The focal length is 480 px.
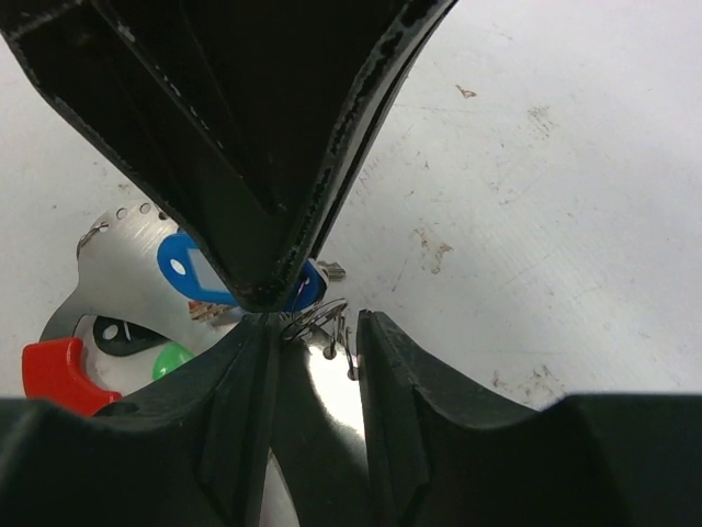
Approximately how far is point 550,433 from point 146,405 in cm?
6.2

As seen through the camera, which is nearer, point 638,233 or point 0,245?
point 0,245

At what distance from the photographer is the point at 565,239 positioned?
0.204 metres

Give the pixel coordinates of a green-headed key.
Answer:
(170, 359)

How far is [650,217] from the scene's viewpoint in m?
0.213

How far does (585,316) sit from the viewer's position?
188 mm

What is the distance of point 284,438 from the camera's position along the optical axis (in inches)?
6.46

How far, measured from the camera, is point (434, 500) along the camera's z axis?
0.059 m

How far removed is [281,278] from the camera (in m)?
0.110

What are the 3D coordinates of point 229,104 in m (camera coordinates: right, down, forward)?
(-0.021, -0.028, 0.083)

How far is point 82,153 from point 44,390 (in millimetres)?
108

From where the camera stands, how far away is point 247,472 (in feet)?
0.292

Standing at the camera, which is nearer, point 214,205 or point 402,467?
point 402,467

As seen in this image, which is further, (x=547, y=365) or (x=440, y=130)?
(x=440, y=130)

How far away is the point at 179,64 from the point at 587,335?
171 mm

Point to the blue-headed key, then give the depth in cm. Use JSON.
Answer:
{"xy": [184, 266], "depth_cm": 13.5}

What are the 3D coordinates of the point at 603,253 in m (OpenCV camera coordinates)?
(0.105, -0.004, 0.203)

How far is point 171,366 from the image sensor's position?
168 millimetres

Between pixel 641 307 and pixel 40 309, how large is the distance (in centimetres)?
23.2
